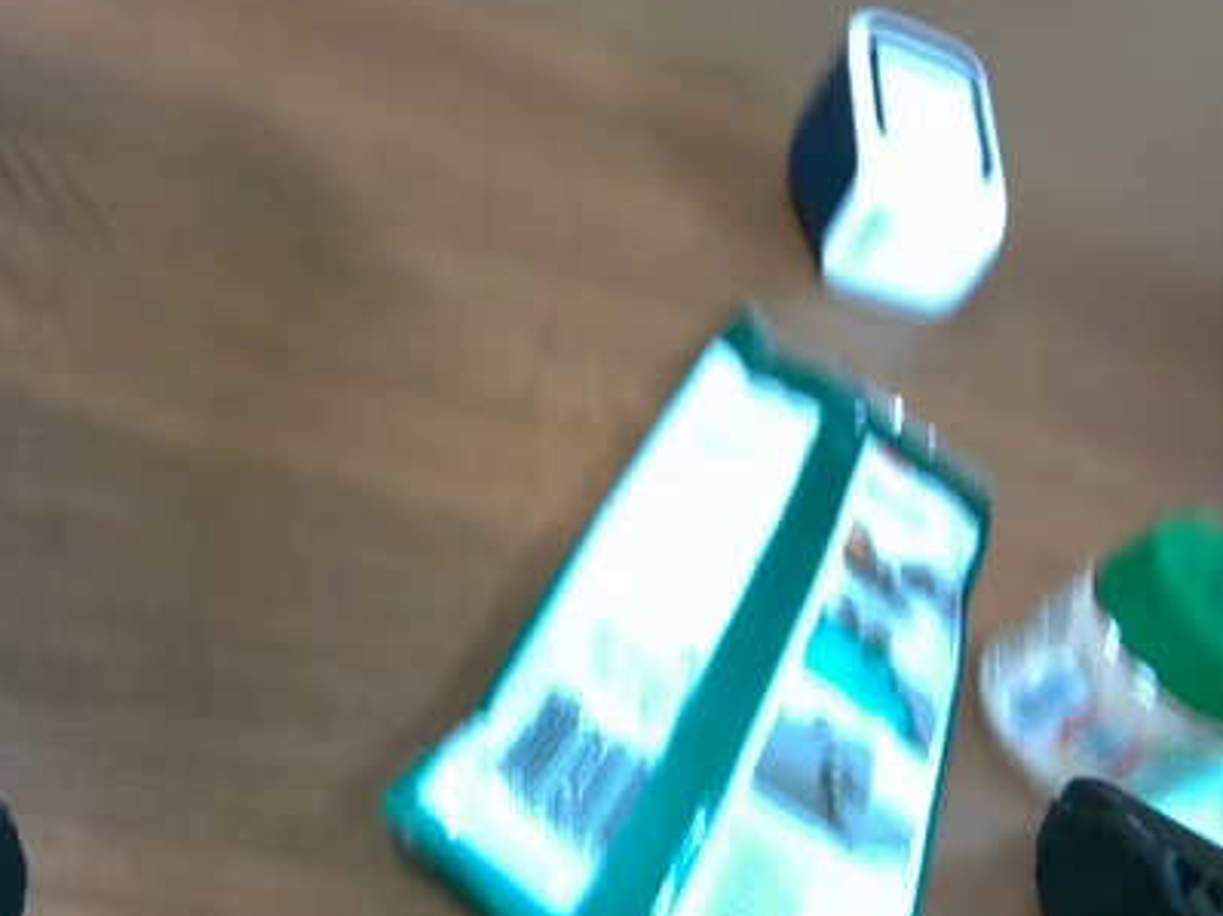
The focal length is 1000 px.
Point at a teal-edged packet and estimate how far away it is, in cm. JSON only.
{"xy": [672, 807], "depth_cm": 26.2}
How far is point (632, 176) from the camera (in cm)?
50.2
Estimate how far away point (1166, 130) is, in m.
0.627
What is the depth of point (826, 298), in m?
0.494
